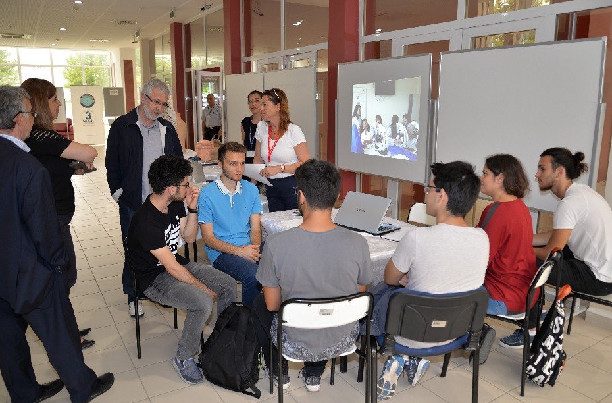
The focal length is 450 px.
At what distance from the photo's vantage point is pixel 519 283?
7.73 feet

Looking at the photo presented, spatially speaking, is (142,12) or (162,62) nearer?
(142,12)

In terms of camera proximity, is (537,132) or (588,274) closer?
(588,274)

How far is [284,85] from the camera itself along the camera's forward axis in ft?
20.4

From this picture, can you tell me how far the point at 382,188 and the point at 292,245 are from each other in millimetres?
3433

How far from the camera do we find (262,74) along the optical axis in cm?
680

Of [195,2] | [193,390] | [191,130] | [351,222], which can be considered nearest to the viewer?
[193,390]

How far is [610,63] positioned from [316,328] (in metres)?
2.78

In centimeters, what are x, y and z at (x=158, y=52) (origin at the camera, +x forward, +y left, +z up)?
(1329, 433, 436)

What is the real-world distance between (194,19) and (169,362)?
942 centimetres

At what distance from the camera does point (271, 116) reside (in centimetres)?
387

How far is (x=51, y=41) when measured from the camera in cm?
1500

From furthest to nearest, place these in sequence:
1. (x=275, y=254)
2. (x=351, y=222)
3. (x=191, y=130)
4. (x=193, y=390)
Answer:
(x=191, y=130)
(x=351, y=222)
(x=193, y=390)
(x=275, y=254)

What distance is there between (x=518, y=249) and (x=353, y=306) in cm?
102

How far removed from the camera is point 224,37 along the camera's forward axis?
8.35 metres

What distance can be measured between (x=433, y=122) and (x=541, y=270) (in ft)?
7.31

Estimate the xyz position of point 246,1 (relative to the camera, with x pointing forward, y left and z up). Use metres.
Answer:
(7.98, 1.05, 3.50)

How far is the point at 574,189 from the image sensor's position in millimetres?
2680

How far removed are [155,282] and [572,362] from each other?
252cm

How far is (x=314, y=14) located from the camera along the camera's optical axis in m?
6.21

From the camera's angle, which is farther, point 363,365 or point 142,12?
point 142,12

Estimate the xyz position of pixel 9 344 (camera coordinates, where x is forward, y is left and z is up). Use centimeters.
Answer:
(210, 139, -67)

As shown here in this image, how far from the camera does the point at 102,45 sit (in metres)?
16.0
